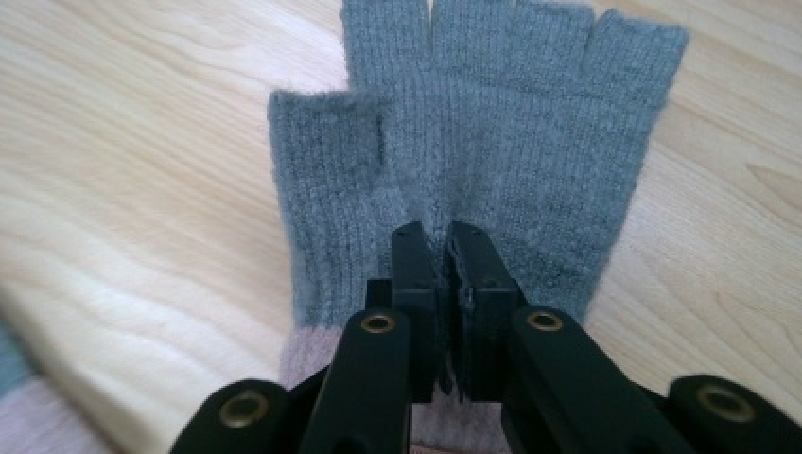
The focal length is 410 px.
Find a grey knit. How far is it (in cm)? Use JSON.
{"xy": [523, 87], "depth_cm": 16.3}
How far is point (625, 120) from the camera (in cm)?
15.9
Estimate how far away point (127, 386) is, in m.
0.16
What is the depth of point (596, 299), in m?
0.16
